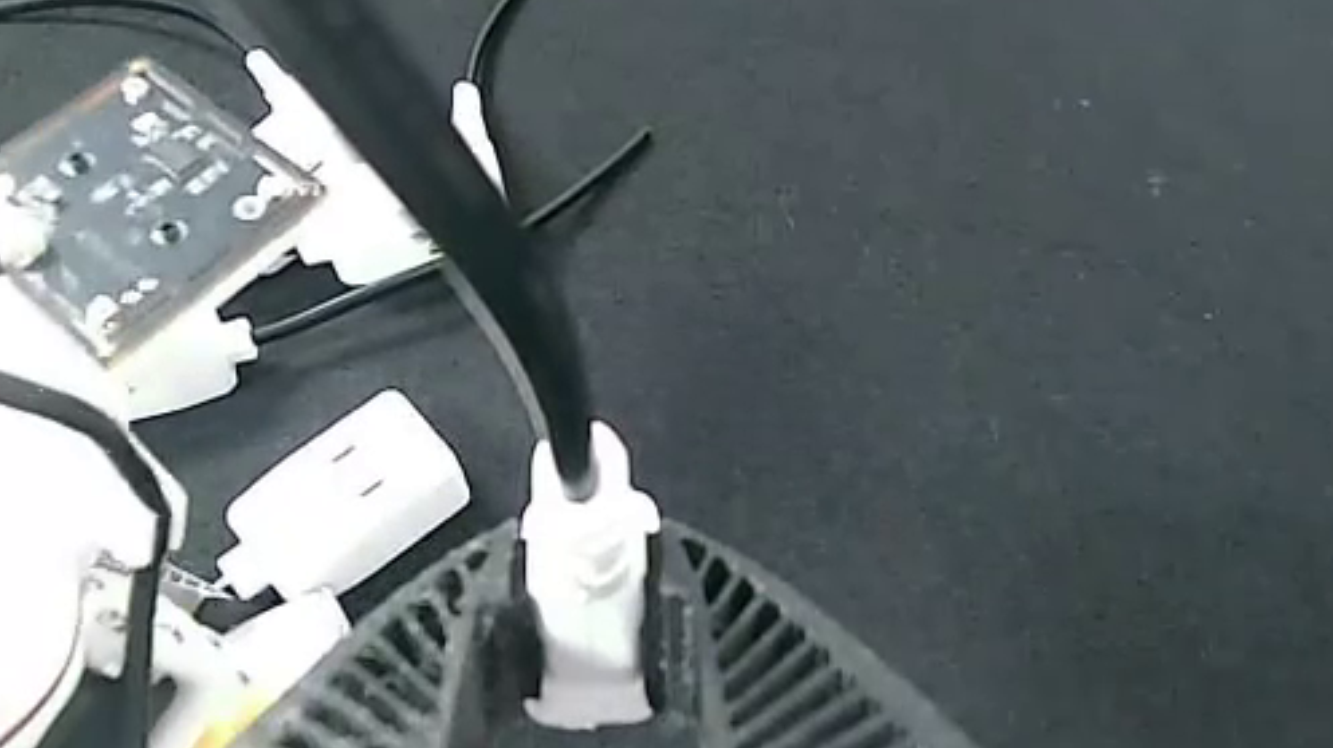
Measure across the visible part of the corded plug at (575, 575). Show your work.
Real span ≈ 1.2 cm
Edges: (527, 575), (647, 575)
Apparent span = 647 - 527 = 120 px
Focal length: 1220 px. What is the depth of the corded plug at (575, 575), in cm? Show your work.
Distance = focal length × real span / apparent span = 1220 × 1.2 / 120 = 12.2 cm
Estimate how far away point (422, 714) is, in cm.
10.1
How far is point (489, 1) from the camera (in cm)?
38.7
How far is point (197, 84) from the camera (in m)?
0.38
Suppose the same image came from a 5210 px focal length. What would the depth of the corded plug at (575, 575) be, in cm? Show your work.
Distance = focal length × real span / apparent span = 5210 × 1.2 / 120 = 52.1 cm
